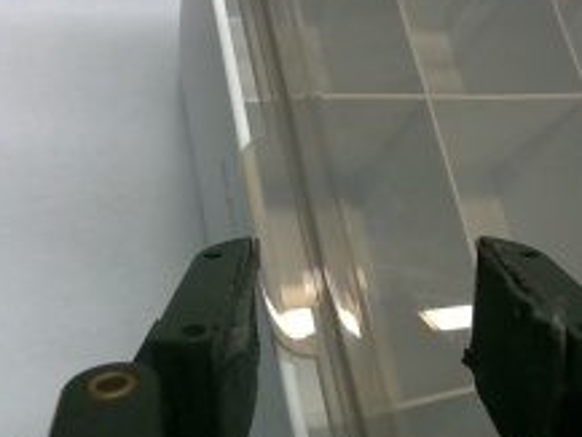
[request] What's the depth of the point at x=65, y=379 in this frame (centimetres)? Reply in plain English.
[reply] In this image, the depth of the point at x=65, y=379 is roughly 16.7 centimetres.
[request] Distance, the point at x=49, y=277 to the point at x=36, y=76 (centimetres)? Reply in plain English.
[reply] The point at x=36, y=76 lies at a distance from the point at x=49, y=277 of about 7.0 centimetres.
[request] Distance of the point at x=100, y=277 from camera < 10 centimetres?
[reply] no
